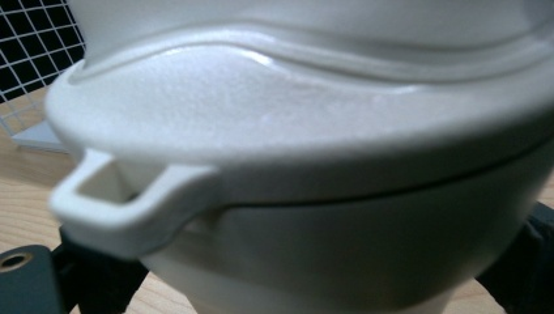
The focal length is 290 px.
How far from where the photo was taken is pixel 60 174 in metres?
0.29

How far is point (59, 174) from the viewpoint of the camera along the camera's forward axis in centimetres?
29.1
